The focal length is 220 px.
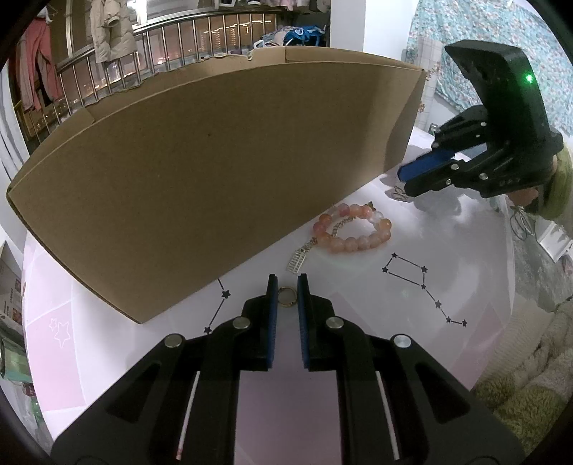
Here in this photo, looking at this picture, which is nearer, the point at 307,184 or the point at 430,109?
the point at 307,184

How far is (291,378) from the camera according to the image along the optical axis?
95mm

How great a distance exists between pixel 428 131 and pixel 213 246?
5.688ft

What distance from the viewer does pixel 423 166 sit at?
16.4cm

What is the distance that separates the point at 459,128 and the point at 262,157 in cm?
19.1

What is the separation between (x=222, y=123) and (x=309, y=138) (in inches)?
1.98

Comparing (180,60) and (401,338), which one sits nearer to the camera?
(401,338)

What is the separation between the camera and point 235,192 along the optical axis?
10.0 centimetres

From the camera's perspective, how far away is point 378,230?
15.5 cm

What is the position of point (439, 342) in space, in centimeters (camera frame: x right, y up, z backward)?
(9.5, -7.2, -10.0)

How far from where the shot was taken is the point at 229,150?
8.3 centimetres

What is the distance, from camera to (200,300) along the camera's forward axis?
125 millimetres

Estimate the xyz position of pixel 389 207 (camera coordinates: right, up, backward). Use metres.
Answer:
(0.087, 0.018, -0.176)

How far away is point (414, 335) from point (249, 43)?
8.547 feet

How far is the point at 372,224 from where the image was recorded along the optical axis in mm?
159

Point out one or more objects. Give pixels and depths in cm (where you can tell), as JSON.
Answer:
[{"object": "gold ring", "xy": [287, 297]}, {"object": "cardboard box", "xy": [215, 172], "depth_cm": 8.5}, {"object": "bead bracelet", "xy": [353, 229]}, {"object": "table", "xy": [466, 258], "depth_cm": 13.9}]

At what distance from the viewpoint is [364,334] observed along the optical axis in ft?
0.236

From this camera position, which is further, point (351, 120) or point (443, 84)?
point (443, 84)
